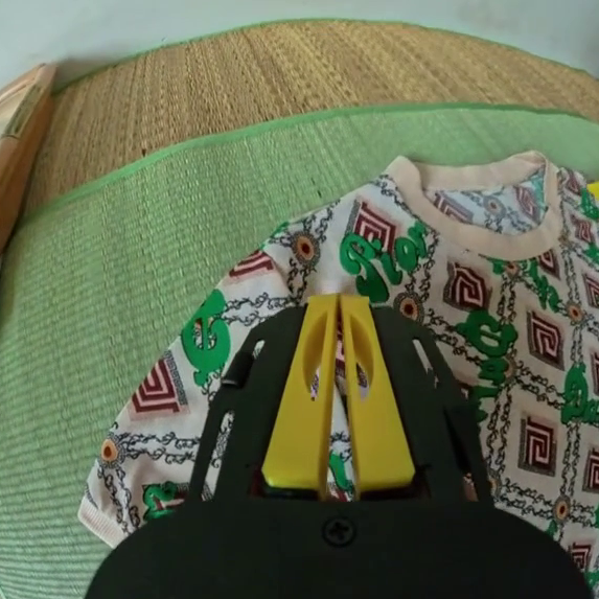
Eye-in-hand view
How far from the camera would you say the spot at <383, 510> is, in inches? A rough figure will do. The depth is 2 inches.
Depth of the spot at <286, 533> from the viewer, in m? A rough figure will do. That's 0.05 metres.
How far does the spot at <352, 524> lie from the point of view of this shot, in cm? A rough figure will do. Roughly 5 centimetres.
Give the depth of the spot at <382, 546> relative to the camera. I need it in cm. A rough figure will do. 4 centimetres.
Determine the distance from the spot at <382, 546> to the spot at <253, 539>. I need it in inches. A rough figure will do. Around 1 inch.
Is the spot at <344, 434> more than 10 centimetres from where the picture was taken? Yep
